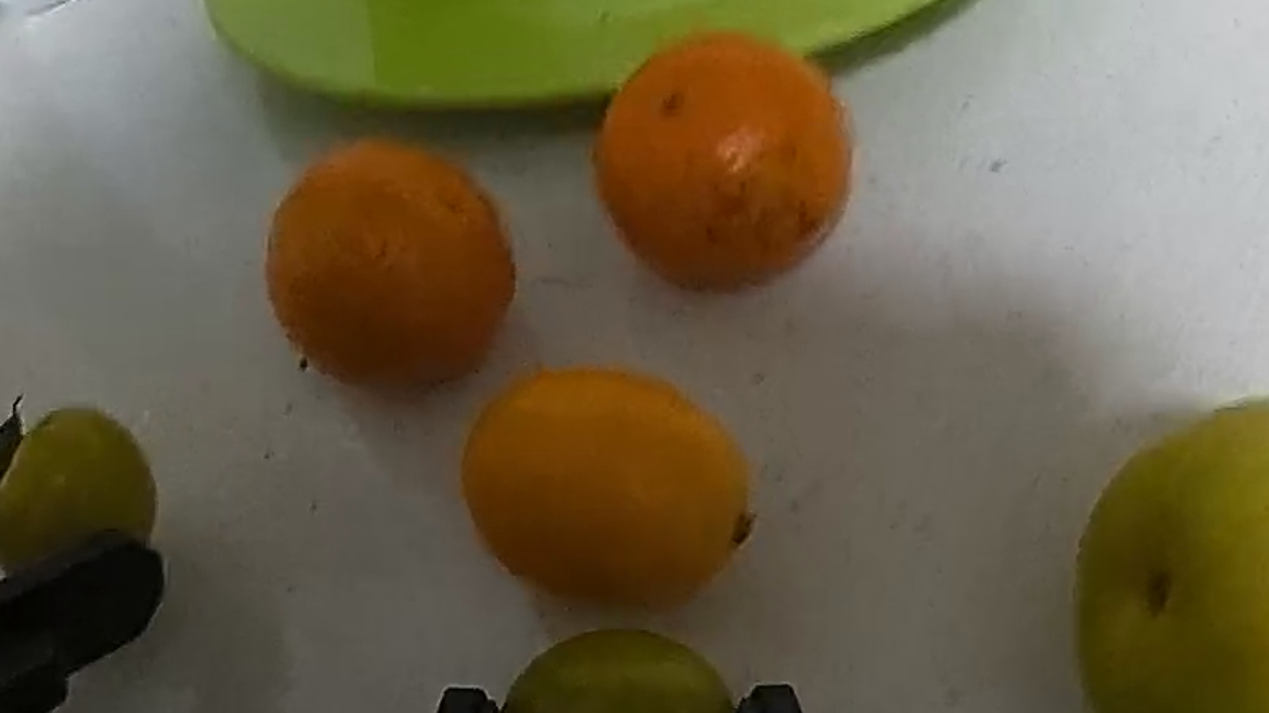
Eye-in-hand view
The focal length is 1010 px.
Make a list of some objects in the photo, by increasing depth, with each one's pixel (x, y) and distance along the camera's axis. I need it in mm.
1. orange fruit: [601, 485], 127 mm
2. orange fruit: [723, 160], 146 mm
3. orange fruit: [389, 265], 147 mm

